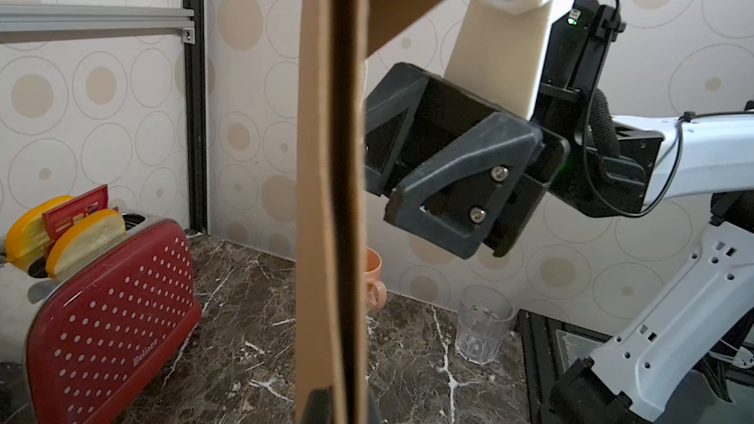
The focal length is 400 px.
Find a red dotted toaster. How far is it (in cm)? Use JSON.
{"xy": [64, 347], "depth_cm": 41.2}
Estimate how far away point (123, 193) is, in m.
0.76
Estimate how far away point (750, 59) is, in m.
0.56
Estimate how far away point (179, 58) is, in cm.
82.7
